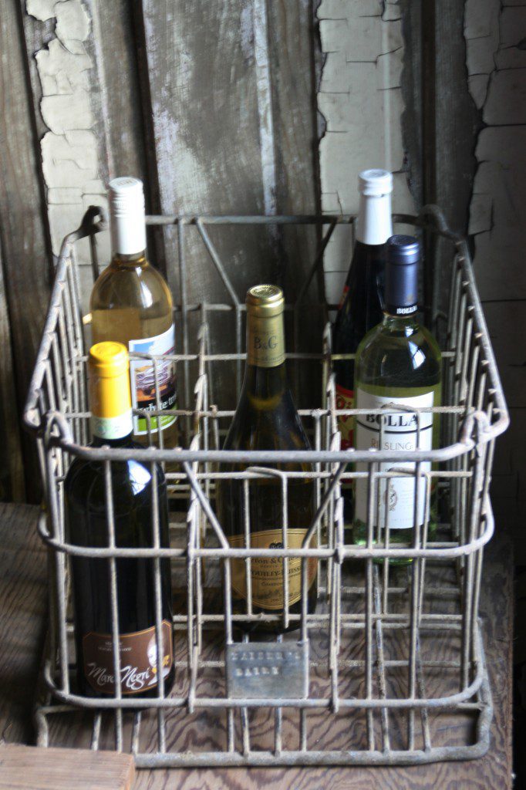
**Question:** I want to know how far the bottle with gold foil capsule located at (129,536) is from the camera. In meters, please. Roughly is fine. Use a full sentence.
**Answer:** The bottle with gold foil capsule located at (129,536) lies at roughly 1.11 m from the camera.

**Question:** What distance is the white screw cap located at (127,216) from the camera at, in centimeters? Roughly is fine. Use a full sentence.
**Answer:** The distance between the lens and the white screw cap located at (127,216) is 119 cm.

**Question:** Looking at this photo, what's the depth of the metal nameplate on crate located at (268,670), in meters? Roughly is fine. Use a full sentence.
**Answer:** The distance between the lens and the metal nameplate on crate located at (268,670) is 1.06 m.

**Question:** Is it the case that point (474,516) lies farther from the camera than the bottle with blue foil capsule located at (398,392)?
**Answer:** no

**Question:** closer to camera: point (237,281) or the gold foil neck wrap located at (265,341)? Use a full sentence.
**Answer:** Between the gold foil neck wrap located at (265,341) and point (237,281), the nearer to the camera turns out to be the gold foil neck wrap located at (265,341).

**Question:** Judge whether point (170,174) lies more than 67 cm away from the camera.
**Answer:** yes

